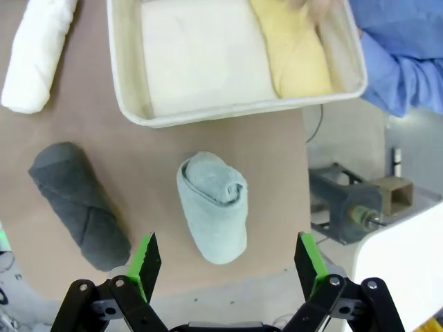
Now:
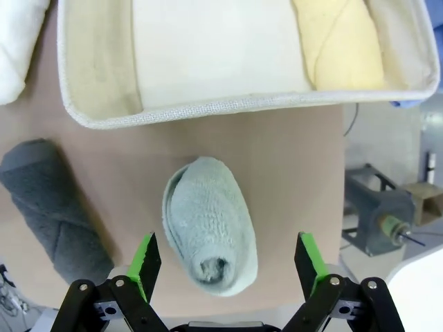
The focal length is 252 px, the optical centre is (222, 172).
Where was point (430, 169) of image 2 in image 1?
[396, 163]
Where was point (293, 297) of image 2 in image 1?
[279, 264]
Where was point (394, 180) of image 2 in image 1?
[362, 176]
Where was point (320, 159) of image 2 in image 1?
[288, 149]
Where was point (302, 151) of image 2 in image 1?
[274, 144]
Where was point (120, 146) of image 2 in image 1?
[135, 147]
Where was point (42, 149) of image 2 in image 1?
[72, 150]
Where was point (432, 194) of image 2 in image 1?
[400, 186]
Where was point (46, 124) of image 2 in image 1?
[69, 131]
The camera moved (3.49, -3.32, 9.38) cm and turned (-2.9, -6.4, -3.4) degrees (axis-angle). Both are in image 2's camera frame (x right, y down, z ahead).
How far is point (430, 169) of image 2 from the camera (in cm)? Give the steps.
Same point in image 1: (396, 163)
Lens distortion: too large to triangulate
Depth: about 124.5 cm
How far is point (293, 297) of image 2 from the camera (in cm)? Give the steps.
Same point in image 1: (279, 264)
Lens distortion: too large to triangulate
Depth: about 35.1 cm
